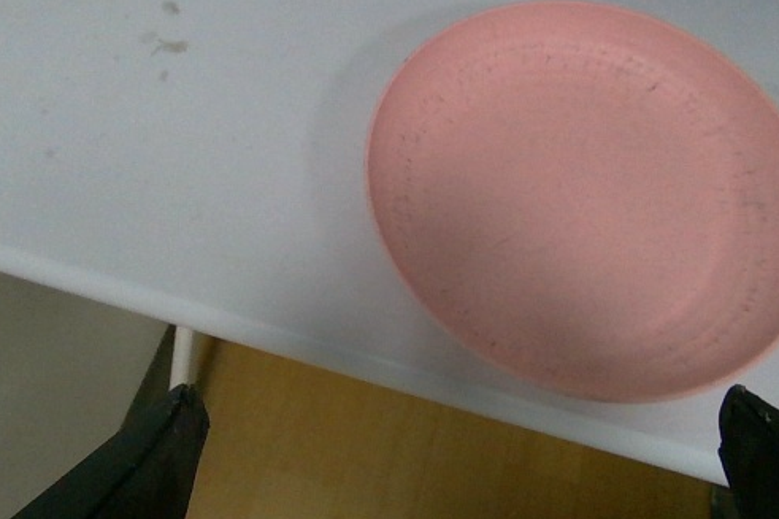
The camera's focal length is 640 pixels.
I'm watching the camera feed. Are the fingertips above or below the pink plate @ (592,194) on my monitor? The fingertips appear below the pink plate @ (592,194) in the camera image.
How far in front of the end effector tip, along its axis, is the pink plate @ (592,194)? Approximately 231 mm.
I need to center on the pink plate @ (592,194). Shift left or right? Right for the pink plate @ (592,194).
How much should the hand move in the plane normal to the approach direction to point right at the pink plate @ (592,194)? Go 98 mm right and 70 mm down.
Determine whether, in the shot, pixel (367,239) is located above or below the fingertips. Pixel (367,239) appears above the fingertips in the shot.
